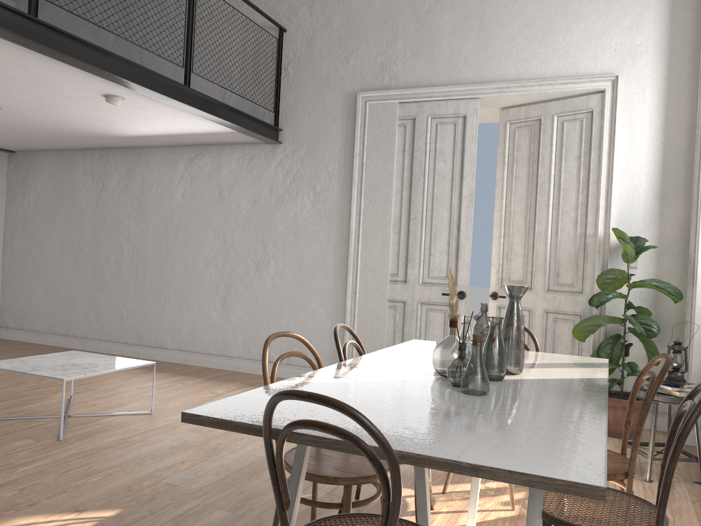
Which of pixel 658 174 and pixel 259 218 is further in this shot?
pixel 259 218

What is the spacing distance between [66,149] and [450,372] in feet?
22.5

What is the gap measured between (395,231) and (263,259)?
1496mm

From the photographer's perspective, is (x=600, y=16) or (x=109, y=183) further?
(x=109, y=183)

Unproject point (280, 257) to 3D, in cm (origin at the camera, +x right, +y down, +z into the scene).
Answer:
(-74, -11, 639)

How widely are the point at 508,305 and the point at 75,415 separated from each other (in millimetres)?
3355

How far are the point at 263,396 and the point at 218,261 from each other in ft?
16.1

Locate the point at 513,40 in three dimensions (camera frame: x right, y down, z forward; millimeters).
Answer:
(1467, -2052, 5478)

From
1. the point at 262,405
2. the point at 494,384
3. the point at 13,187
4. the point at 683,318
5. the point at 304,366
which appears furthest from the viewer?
the point at 13,187

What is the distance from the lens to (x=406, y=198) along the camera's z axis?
5.89m

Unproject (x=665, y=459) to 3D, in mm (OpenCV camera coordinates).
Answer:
(1079, 656, 2078)

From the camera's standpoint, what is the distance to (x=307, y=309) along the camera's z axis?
6.25 metres

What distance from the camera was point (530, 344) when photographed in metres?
5.60

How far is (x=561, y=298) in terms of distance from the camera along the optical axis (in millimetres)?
5399

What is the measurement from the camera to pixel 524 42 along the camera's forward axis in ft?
17.9

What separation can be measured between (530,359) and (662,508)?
133 cm

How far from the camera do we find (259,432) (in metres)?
1.60

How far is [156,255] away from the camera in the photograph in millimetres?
7035

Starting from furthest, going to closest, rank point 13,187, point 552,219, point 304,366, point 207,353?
point 13,187
point 207,353
point 304,366
point 552,219

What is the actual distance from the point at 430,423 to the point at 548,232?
4182 mm

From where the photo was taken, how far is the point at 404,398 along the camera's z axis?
2.02m

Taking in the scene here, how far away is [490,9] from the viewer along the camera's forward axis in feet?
18.3

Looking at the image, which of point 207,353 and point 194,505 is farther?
point 207,353
